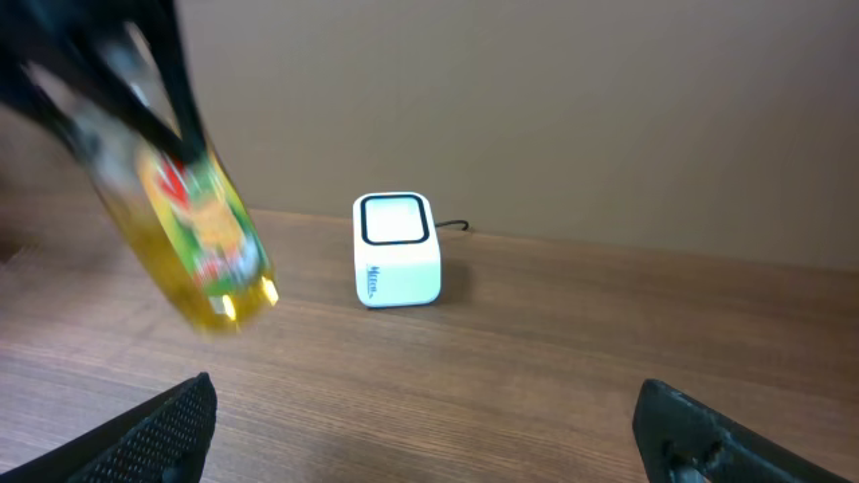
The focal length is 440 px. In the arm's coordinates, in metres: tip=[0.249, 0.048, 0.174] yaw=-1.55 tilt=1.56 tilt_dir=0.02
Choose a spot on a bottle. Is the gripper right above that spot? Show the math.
Bottle: pixel (171, 201)
Where the gripper would land: below the picture
Error right in the picture ≈ -0.123 m
Error up in the picture ≈ 0.125 m
Picture right, in the arm's axes = (cos(yaw), sin(yaw)) = (cos(-1.55), sin(-1.55)) = (0.021, -1.000)
Picture up, in the arm's axes = (-sin(yaw), cos(yaw)) = (1.000, 0.021)
Move = error right · picture right + error up · picture up = -0.123 · (0.021, -1.000) + 0.125 · (1.000, 0.021) = (0.122, 0.126) m
New position = tip + move = (0.249, 0.048) + (0.122, 0.126) = (0.371, 0.174) m
Length of the move = √(0.122² + 0.126²) = 0.175 m
Lined up (within 0.02 m)? 0.175 ≥ 0.02, so no
